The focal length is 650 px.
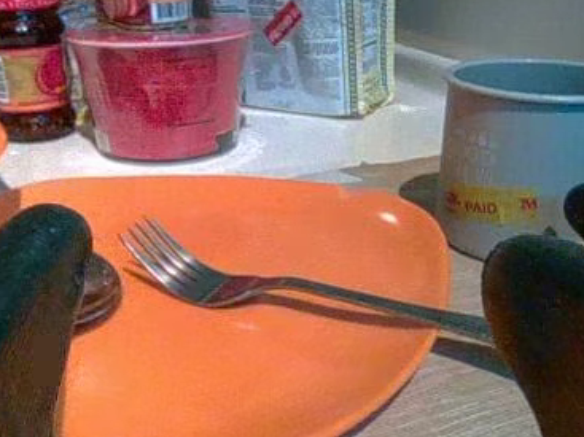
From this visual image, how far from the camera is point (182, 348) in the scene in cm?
22.8

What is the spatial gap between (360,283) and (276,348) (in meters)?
0.050

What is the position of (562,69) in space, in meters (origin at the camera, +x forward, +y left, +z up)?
(0.319, -0.129, 0.072)

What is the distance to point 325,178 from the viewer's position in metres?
0.392

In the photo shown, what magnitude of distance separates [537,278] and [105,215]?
0.848 ft

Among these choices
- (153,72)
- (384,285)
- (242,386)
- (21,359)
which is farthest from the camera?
(153,72)

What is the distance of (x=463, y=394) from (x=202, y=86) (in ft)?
0.858

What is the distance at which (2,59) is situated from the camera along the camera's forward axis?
0.445m

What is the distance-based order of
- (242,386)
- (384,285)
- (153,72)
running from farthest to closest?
1. (153,72)
2. (384,285)
3. (242,386)

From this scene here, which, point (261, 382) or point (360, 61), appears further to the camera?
point (360, 61)

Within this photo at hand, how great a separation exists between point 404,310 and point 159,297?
0.096 metres

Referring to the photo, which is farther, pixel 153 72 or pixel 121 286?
pixel 153 72

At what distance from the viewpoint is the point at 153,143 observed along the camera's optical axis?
416 millimetres

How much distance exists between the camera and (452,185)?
0.300m

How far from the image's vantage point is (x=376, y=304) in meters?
0.231

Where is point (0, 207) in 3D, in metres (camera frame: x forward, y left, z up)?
(0.315, 0.145, 0.005)

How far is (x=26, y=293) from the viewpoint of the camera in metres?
0.072

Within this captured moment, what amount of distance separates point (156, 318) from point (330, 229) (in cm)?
9.5

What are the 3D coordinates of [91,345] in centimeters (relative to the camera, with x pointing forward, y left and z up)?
(22.8, 7.1, -4.5)

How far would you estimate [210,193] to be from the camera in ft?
1.120

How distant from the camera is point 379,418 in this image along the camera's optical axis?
0.666ft

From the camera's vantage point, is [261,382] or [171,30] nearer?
[261,382]

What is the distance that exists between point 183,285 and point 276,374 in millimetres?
64
